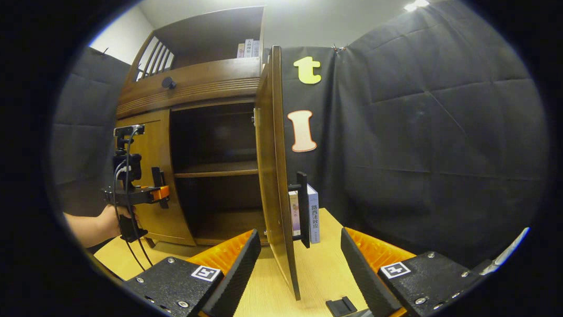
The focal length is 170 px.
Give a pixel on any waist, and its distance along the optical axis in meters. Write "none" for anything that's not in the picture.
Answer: none
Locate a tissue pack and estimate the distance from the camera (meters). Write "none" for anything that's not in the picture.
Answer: none
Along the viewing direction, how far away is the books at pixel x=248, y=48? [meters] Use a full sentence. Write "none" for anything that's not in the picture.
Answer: The camera sees the books at pixel x=248, y=48 at a depth of 0.625 meters.
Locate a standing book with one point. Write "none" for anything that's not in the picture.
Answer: x=313, y=214
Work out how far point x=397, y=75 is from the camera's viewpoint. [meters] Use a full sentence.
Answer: The distance between the lens and point x=397, y=75 is 0.540 meters.
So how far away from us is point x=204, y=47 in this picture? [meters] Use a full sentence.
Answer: From the lens, point x=204, y=47 is about 0.673 meters away.
